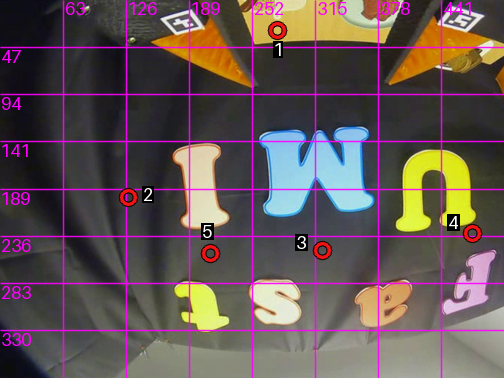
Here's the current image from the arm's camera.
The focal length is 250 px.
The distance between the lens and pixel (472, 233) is 61.6 cm.
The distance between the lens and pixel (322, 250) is 77.9 cm.
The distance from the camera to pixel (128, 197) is 84.8 cm.
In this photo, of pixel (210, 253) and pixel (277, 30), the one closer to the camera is pixel (277, 30).
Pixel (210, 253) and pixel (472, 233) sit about 99.5 cm from each other.
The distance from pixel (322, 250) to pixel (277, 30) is 84.3 cm.
